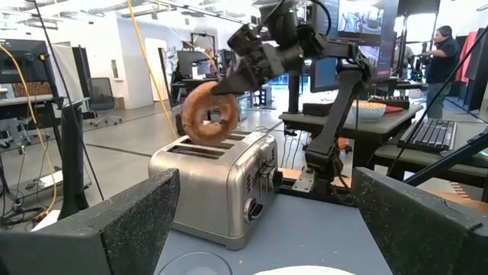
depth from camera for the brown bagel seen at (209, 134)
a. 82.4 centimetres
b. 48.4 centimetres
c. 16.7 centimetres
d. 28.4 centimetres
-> b
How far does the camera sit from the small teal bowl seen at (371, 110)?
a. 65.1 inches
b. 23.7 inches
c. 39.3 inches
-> c
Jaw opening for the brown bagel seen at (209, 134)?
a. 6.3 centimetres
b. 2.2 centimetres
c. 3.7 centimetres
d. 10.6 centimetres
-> d
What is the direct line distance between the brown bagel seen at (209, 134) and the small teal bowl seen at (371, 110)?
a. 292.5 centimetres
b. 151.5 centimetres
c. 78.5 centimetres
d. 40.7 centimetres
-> c
